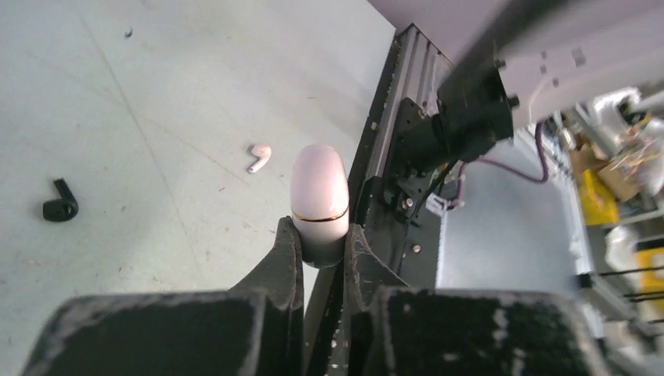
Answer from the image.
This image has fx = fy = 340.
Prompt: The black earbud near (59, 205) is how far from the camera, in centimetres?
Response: I'd estimate 21.3 centimetres.

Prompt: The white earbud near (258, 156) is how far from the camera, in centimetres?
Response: I'd estimate 32.1 centimetres.

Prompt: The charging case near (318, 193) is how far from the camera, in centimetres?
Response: I'd estimate 12.0 centimetres.

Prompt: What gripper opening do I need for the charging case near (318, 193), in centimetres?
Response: Best guess: 2.1 centimetres.

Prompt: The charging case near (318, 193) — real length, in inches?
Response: close to 1.9 inches

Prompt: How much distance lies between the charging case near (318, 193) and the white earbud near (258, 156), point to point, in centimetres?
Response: roughly 21.4 centimetres

